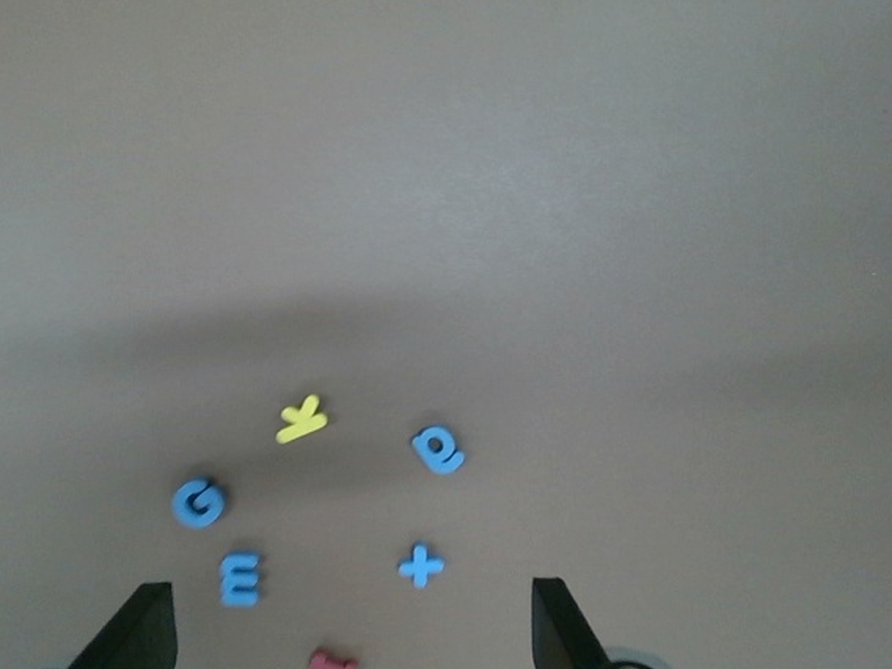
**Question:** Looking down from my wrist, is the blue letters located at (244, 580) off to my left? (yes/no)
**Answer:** Yes.

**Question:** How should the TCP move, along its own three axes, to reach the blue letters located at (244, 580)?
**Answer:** 88 mm to the left / 109 mm down / 236 mm forward.

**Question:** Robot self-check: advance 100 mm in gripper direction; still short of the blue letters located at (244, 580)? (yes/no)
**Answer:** Yes.

